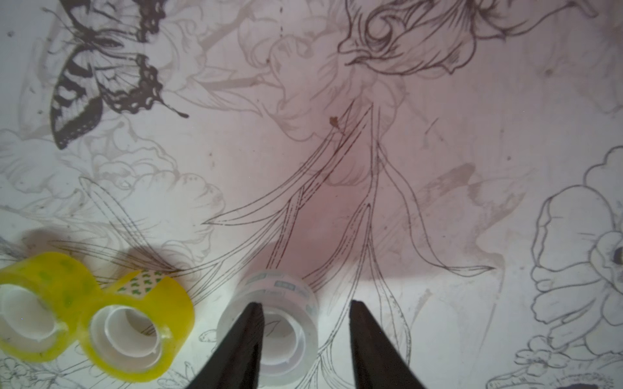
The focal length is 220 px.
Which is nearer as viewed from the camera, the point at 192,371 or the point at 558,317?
the point at 558,317

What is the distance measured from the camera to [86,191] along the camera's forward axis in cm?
10.8

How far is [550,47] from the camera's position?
8.4 centimetres

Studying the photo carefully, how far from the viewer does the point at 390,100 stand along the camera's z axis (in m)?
0.092

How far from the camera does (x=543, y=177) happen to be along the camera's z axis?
0.310ft

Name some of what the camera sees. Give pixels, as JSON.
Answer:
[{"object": "clear tape roll", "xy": [281, 291]}]

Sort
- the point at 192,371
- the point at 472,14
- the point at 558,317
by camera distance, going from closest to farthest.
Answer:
the point at 472,14, the point at 558,317, the point at 192,371

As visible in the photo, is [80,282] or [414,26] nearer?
[414,26]

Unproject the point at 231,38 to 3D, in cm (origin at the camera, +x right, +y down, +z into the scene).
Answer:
(-3.1, -5.9, 9.0)

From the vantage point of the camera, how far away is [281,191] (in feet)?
0.336

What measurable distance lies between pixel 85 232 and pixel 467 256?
0.192 meters

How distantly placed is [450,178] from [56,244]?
0.200 meters

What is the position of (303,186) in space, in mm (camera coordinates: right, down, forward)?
(-1, -2, 101)

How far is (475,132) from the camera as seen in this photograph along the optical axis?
0.302ft

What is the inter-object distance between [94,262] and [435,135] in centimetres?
18.1

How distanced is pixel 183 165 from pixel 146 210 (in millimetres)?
30

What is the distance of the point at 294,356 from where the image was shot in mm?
105

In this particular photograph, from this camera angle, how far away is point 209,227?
10.9cm
